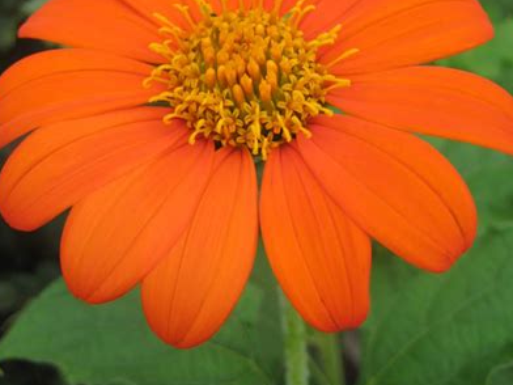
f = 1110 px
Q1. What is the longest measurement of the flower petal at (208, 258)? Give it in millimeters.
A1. approx. 27 mm

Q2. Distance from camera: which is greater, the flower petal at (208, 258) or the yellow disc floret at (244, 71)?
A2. the yellow disc floret

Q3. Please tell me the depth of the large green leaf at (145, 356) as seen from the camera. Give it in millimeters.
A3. approx. 182 mm

